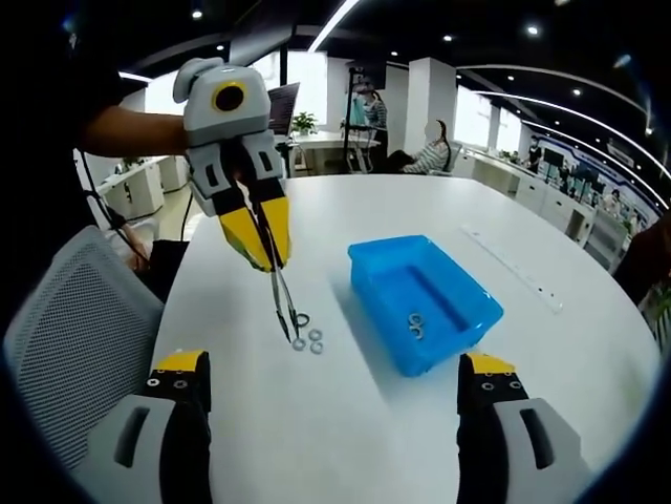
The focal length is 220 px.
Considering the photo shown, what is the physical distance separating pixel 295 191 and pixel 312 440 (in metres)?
0.589

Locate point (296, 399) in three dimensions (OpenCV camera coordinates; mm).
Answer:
(-36, 125, 163)

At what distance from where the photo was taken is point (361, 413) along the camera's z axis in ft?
0.505

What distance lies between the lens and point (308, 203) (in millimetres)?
531

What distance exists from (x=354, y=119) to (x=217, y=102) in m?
1.859

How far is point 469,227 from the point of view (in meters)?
0.465

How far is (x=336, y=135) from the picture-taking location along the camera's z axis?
2.384 metres

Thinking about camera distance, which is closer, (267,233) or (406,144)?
(267,233)

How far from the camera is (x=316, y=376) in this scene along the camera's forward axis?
0.184 metres

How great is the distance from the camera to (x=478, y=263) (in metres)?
0.344

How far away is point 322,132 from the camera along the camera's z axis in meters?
2.958

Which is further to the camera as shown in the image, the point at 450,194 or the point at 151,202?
the point at 151,202

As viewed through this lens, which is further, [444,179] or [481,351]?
[444,179]

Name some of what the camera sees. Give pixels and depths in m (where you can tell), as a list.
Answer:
- blue container (388,277): 0.303 m
- white table (346,210): 0.496 m
- tweezers (288,300)

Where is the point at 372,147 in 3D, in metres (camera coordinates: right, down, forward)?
(0.390, -1.193, 2.194)

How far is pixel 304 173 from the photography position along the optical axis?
3.261m

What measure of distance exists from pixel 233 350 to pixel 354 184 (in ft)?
1.970

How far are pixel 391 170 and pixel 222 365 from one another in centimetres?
228.2
